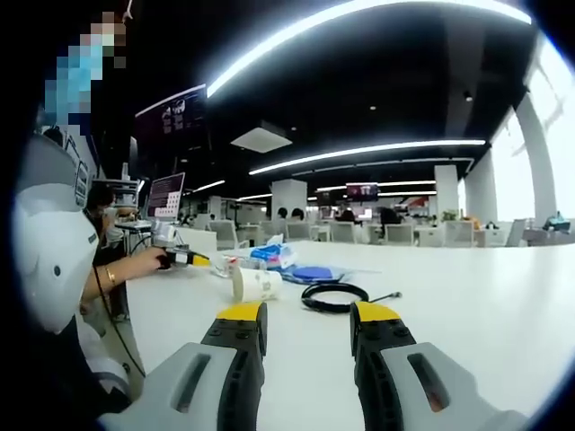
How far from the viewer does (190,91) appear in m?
0.67

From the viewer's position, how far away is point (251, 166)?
510.5 cm

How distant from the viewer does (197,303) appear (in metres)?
0.30

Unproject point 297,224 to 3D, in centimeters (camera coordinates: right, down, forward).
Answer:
(-12.0, 9.3, 337.7)

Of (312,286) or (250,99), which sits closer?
(312,286)

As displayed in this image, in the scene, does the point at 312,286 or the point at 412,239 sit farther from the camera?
the point at 412,239

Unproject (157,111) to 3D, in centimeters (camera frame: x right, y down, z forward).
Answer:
(-82.9, -60.9, 70.6)

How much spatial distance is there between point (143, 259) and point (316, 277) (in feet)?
1.55

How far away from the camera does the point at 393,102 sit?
2.76 metres

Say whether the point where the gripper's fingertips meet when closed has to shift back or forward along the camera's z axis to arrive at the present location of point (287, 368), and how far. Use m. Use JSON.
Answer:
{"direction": "forward", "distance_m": 0.033}

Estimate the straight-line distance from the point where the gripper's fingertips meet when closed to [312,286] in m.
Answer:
0.29

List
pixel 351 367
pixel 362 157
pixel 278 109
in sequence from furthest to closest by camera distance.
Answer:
1. pixel 362 157
2. pixel 278 109
3. pixel 351 367

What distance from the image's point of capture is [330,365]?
0.17 metres

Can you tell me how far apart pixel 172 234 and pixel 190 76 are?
105.38 inches

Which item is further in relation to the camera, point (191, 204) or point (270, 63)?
point (191, 204)

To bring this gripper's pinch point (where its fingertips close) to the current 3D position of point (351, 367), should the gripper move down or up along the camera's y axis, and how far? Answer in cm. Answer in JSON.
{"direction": "down", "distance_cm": 10.7}

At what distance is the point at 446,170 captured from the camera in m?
4.11

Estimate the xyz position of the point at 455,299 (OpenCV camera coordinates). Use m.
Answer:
(0.311, 0.165, 0.277)

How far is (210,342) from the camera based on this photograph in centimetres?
6.3

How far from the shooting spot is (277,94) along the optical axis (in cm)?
263.4

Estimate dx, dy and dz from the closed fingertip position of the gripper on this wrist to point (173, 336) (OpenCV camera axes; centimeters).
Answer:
(-19.2, 10.6, 5.3)

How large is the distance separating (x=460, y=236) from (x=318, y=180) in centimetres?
393.4

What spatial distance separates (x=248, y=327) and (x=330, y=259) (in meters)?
0.72

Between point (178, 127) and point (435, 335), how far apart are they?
1213mm

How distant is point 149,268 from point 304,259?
59.1 centimetres

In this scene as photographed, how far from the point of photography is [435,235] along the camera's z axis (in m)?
2.45

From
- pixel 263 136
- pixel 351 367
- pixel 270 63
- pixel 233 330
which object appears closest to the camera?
pixel 233 330
